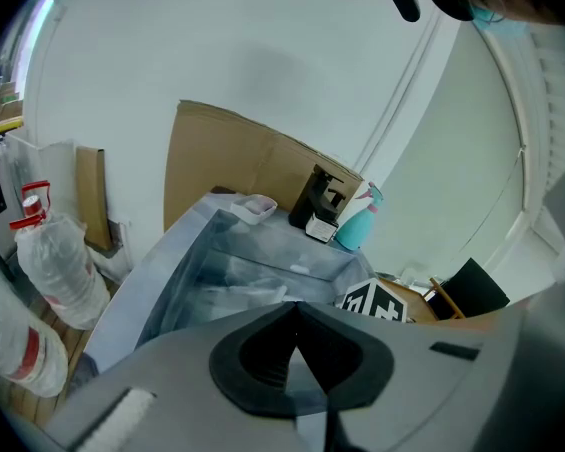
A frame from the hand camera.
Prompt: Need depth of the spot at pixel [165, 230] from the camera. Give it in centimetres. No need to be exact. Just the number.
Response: 53

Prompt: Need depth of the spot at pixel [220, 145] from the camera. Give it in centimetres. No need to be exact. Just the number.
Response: 39

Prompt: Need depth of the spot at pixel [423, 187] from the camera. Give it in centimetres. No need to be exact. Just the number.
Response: 63

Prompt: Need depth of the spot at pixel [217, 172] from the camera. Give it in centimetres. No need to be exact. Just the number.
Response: 43

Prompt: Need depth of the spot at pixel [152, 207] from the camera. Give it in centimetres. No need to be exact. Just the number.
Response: 49

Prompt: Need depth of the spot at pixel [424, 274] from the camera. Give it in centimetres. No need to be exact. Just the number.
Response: 108

